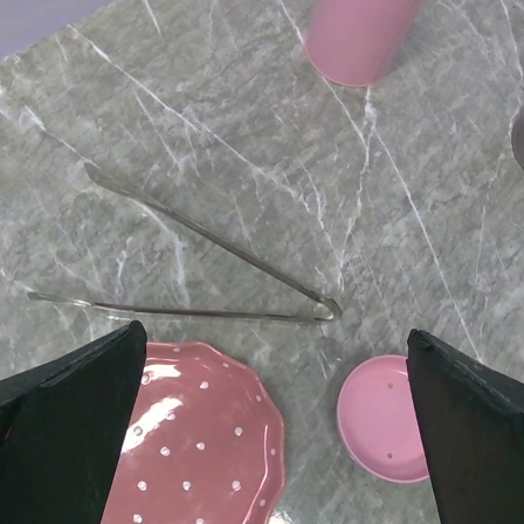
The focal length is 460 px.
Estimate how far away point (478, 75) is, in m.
0.562
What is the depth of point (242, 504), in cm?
38.7
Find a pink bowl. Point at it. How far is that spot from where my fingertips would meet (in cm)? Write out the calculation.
Where the fingertips would meet: at (274, 338), depth ≈ 14.9 cm
Pink bowl: at (377, 420), depth ≈ 42.5 cm
Forward = object depth − fingertip depth = 42.5 − 14.9 = 27.6 cm
Right of the fingertips ≈ 8.4 cm
Down from the fingertips ≈ 10.9 cm
Total distance = √(forward² + right² + down²) = √(27.6² + 8.4² + 10.9²) = 30.8 cm
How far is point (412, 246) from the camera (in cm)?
48.7
